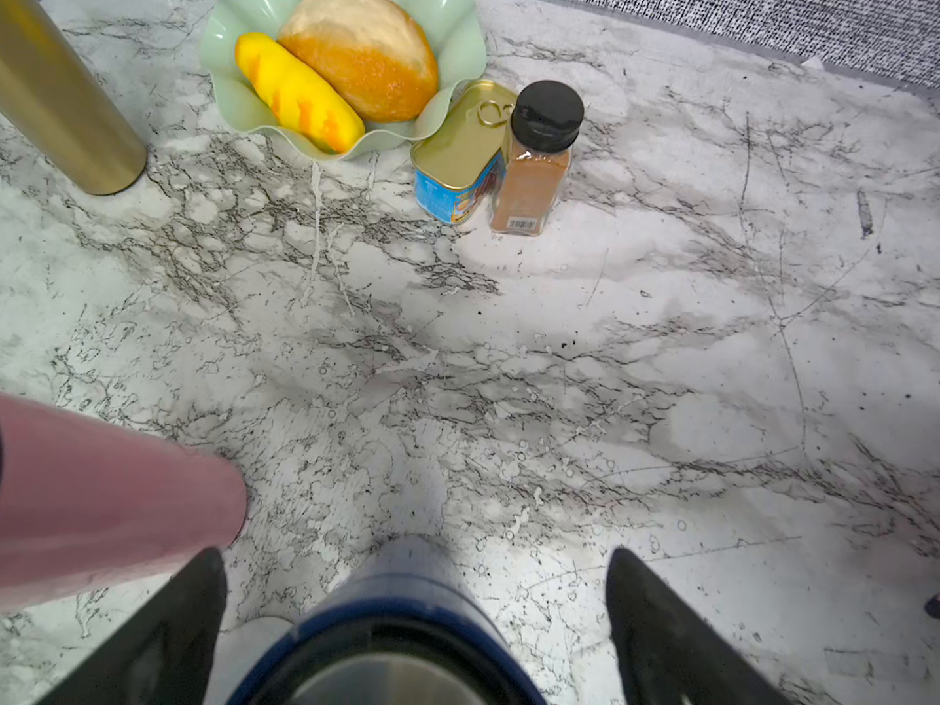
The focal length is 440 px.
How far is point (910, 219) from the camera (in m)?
0.337
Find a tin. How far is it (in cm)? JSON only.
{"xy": [462, 156], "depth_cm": 31.8}
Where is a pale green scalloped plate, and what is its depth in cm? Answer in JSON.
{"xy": [239, 9], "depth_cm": 37.0}
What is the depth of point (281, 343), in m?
0.321
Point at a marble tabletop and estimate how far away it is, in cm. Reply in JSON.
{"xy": [649, 362], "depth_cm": 30.8}
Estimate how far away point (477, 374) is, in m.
0.309
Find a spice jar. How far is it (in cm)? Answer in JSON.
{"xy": [534, 169], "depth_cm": 27.9}
